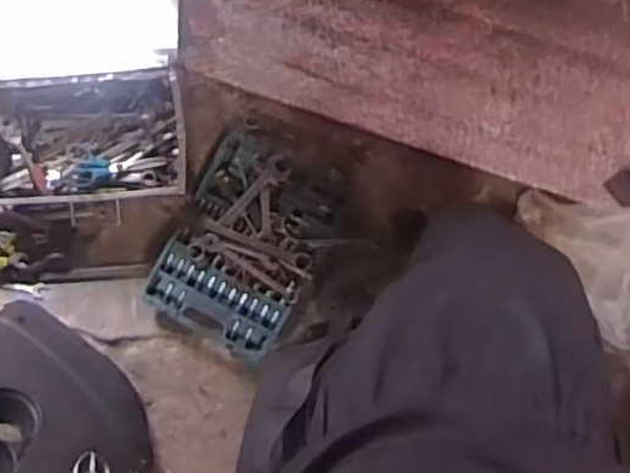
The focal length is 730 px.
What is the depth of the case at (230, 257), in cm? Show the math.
Endpoints: (279, 147), (183, 326)
Physical size ≈ 40.5 cm
Size in the image = √((279 − 183)² + (326 − 147)²) = 203 px
Distance = focal length × physical size ÷ size in the image = 730 × 40.5 ÷ 203 = 145.6 cm
